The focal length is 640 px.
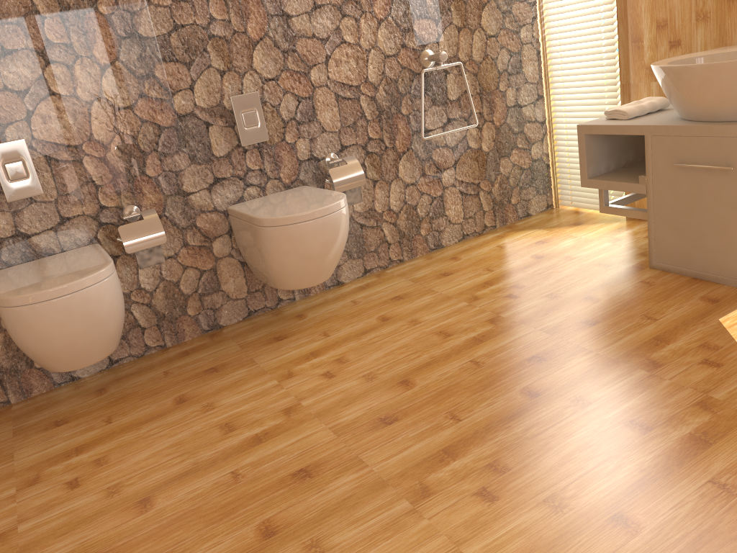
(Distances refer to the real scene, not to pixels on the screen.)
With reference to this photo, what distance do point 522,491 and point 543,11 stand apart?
2623mm

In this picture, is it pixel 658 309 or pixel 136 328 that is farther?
pixel 136 328

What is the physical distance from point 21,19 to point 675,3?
2.51 meters

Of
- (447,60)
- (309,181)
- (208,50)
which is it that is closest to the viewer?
(208,50)

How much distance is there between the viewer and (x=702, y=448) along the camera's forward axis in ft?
4.92

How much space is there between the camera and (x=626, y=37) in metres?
2.89

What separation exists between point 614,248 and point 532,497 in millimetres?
1686

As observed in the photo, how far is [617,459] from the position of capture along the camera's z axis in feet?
4.98

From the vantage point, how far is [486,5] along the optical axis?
121 inches

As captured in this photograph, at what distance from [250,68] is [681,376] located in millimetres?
1927

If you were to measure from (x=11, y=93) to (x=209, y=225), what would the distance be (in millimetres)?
829

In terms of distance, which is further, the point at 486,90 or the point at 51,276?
the point at 486,90

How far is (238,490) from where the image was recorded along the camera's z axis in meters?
1.66

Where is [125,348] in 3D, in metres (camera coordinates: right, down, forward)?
(-0.97, 0.29, 2.56)

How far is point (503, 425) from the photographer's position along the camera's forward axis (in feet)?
5.67

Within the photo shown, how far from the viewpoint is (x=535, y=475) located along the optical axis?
4.97 ft

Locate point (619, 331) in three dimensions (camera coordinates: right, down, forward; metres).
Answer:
(0.83, 0.18, 2.11)

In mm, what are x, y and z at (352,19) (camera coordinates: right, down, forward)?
(-70, -1106, 2752)

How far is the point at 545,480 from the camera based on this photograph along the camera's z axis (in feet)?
4.89

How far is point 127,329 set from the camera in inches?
100

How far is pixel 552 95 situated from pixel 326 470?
8.24ft

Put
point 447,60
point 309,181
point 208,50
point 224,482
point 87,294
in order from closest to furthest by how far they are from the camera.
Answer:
point 224,482
point 87,294
point 208,50
point 309,181
point 447,60
